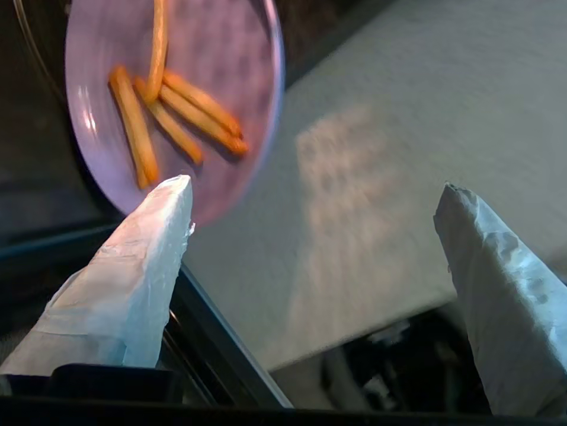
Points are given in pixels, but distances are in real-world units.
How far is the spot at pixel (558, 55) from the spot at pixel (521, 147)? about 5.3 centimetres
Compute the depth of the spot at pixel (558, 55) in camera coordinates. about 21.4 centimetres
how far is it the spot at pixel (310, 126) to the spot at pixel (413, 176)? about 9.0 centimetres
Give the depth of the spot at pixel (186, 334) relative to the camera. about 34.4 centimetres
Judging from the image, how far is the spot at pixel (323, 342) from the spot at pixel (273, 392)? about 6.4 centimetres
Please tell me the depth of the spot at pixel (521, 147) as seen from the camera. about 23.6 centimetres
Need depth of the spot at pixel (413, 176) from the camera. about 27.5 centimetres
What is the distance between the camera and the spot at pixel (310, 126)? about 30.5 centimetres
